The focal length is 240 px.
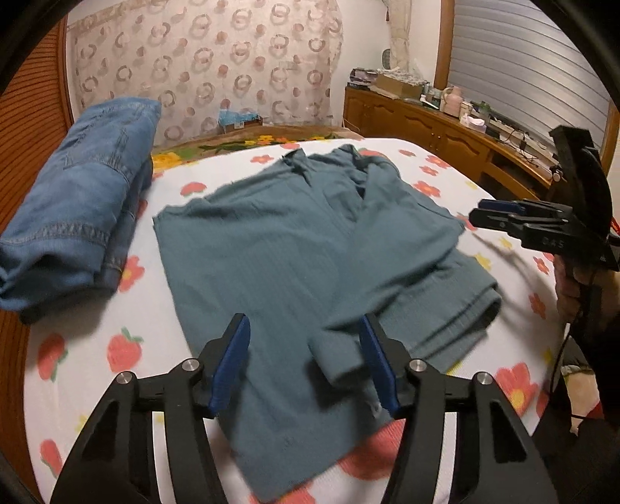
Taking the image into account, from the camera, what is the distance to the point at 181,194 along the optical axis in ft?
0.84

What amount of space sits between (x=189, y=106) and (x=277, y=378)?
1.98 metres

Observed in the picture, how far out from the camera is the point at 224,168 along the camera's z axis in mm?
303

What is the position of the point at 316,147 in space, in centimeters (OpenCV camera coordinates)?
(2.1, -18.3, 35.9)

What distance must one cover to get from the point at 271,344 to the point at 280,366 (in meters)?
0.01

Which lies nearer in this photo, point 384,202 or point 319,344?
point 319,344

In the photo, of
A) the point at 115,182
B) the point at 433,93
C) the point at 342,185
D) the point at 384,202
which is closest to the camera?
the point at 115,182

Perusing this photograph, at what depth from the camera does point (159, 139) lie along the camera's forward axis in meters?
1.47

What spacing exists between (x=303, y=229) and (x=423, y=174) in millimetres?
249

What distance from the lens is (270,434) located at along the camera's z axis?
3.94 inches

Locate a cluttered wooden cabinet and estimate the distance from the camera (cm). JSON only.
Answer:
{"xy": [422, 124], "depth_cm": 125.1}

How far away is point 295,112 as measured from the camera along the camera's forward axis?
69.03 inches

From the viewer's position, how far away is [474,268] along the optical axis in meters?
0.15

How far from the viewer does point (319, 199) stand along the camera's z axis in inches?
9.34

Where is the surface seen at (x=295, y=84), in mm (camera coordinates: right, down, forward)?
(-64, -1440, 1579)

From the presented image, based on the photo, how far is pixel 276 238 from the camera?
0.643 ft

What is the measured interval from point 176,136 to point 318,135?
3.823 ft

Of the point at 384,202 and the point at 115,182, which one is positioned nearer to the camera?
the point at 115,182

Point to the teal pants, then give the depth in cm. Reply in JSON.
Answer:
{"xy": [279, 248], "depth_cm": 18.8}
